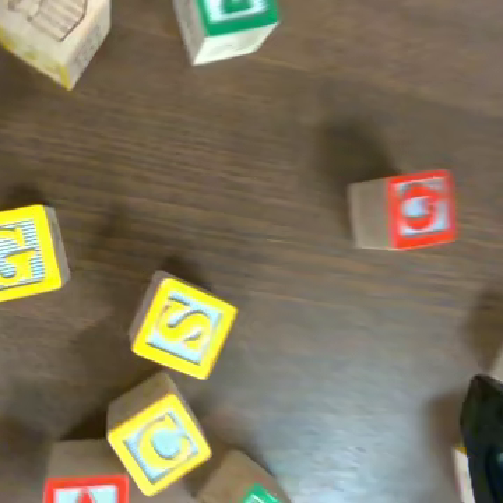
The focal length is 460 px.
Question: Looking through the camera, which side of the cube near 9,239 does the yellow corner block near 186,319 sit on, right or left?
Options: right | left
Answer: right

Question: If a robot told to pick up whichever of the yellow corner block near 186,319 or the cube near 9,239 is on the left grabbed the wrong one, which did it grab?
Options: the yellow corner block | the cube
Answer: the yellow corner block

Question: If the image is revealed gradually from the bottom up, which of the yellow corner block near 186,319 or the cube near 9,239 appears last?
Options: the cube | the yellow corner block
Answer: the cube

